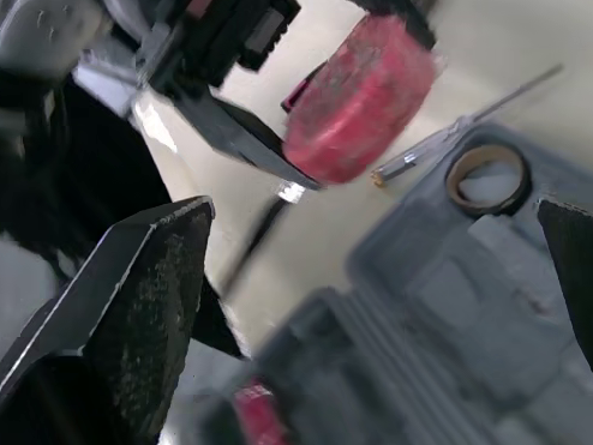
If we cropped this photo down to only its right half, would the tape roll still be in it?
Answer: yes
Would shoving the tool case at (445, 364) leftward bring it closer to the middle of the picture?
Answer: yes
Say the tape roll is blown rightward. Does it drift toward the edge or the middle of the image?
Answer: the edge
Should the operator aim the camera further right or left to push the tool case at (445, 364) out of the frame sooner?
Answer: left
